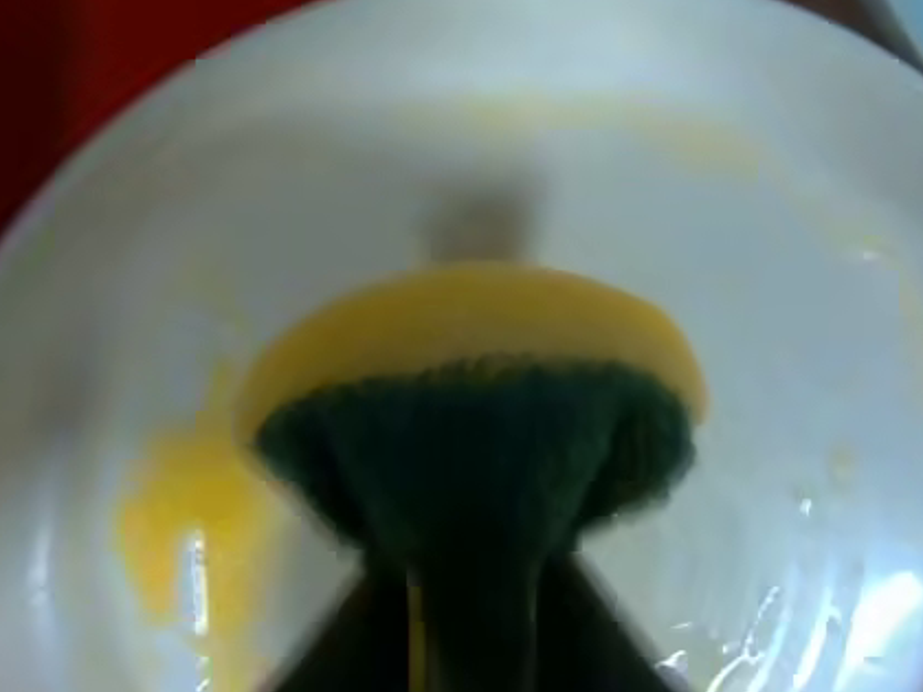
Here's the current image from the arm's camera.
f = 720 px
**Question:** Figure out whether the red tray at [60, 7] lies left or right of the hand.
A: left
B: right
**Answer:** A

**Question:** How deep is the red tray relative to the fingertips, in the gripper's pointing direction?
A: 3.4 centimetres
B: 5.3 centimetres
C: 2.1 centimetres
**Answer:** B

**Question:** Gripper-frame vertical error to the red tray?
A: up 6.7 centimetres
B: down 6.7 centimetres
**Answer:** A

**Question:** From the jaws, how far left or right is the white plate at [904, 554]?
A: left 7.8 centimetres
B: right 7.8 centimetres
**Answer:** B

**Question:** Quick one: depth of the white plate at [904, 554]?
A: 19.0 centimetres
B: 12.8 centimetres
**Answer:** B

